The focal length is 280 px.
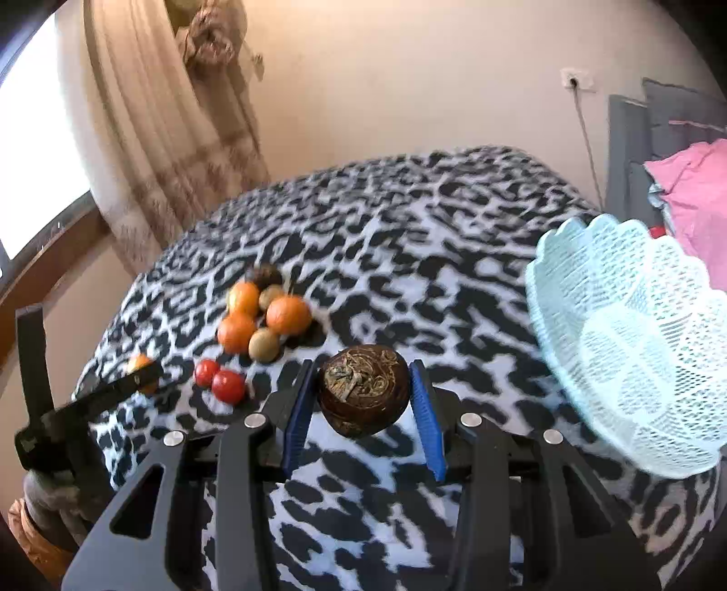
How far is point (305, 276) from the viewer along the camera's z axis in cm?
30.4

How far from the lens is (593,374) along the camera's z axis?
13.8 cm

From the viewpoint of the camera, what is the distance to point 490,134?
93.8 centimetres

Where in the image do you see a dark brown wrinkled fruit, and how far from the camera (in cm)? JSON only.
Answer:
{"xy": [362, 396], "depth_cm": 10.3}

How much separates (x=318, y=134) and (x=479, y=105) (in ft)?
2.367

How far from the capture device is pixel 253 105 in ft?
3.421

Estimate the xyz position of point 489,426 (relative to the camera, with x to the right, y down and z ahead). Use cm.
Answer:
(3.8, 3.8, 7.0)

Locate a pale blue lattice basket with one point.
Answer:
[636, 355]

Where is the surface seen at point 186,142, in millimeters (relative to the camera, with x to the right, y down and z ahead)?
(-662, -594, 793)

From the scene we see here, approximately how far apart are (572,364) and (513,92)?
1187 millimetres

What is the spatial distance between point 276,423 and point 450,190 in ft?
1.213

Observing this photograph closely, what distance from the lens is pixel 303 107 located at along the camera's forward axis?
1.033 meters

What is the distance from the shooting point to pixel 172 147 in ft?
2.377

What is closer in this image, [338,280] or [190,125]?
[338,280]

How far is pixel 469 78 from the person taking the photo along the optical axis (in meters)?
0.799

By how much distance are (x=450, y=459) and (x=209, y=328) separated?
29.4 centimetres

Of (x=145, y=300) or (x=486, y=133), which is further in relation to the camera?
(x=486, y=133)

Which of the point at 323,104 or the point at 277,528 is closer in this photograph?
the point at 277,528

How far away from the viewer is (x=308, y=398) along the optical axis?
9.9cm
